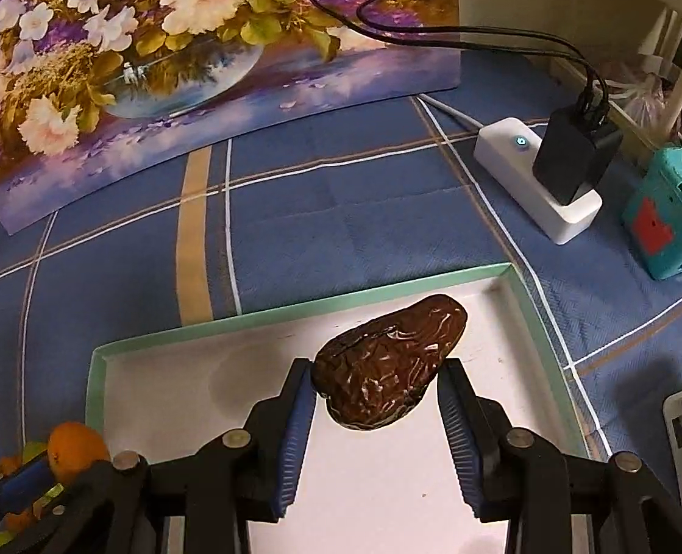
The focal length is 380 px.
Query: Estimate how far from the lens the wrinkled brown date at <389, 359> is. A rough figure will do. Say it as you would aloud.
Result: eleven centimetres
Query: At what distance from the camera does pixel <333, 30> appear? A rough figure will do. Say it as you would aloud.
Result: twenty-eight centimetres
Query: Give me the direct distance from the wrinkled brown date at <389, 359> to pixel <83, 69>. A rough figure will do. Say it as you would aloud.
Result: thirty-seven centimetres
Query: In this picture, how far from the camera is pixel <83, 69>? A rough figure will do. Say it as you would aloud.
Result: twenty-five centimetres
